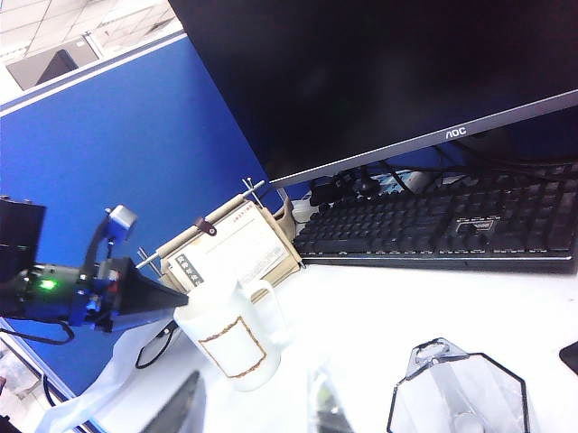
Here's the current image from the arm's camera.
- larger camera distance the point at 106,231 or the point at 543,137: point at 543,137
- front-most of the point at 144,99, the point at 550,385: point at 550,385
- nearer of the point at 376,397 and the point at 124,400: point at 376,397
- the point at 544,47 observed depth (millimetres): 405
